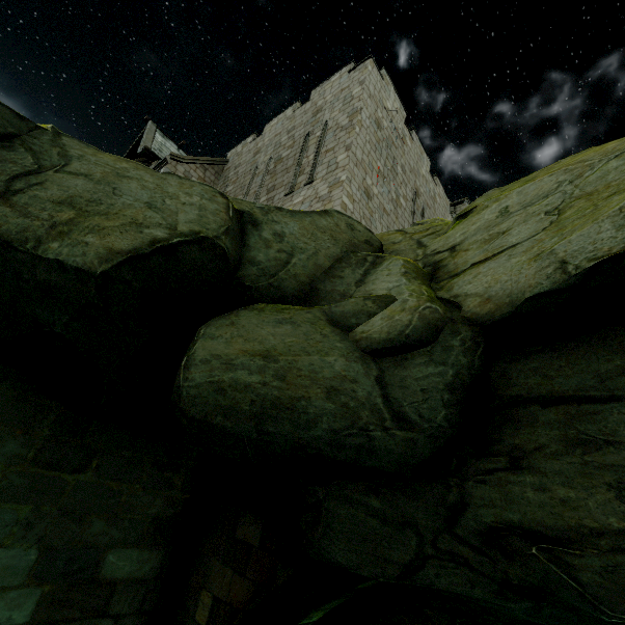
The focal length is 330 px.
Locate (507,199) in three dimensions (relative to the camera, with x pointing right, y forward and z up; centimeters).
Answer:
(261, 455, 151)

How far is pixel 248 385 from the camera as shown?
3535 mm

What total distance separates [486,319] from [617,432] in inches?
59.1

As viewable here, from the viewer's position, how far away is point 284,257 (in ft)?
15.8

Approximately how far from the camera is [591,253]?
288cm

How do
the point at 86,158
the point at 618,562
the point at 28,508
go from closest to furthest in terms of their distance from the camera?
the point at 618,562, the point at 86,158, the point at 28,508

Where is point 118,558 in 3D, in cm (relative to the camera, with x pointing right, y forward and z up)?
(-305, 508, -386)

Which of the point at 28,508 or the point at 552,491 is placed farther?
the point at 28,508

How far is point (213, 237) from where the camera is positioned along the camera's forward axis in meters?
4.05

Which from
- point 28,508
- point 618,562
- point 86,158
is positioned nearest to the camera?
point 618,562

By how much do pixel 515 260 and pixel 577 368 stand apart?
126cm

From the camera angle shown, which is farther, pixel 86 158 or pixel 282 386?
pixel 86 158

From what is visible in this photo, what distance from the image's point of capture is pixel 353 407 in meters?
3.65

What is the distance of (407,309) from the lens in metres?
3.95

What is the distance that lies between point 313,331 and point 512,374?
229cm

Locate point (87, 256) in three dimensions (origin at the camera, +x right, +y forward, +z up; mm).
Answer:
(-2331, 3405, 573)

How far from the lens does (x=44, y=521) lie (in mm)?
4464

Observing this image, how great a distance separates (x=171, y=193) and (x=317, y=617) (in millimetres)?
5935

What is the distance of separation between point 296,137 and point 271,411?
1424cm

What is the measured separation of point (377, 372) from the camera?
154 inches

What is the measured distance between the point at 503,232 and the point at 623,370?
77.3 inches

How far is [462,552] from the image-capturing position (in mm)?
3480

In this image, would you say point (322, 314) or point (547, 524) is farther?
point (322, 314)
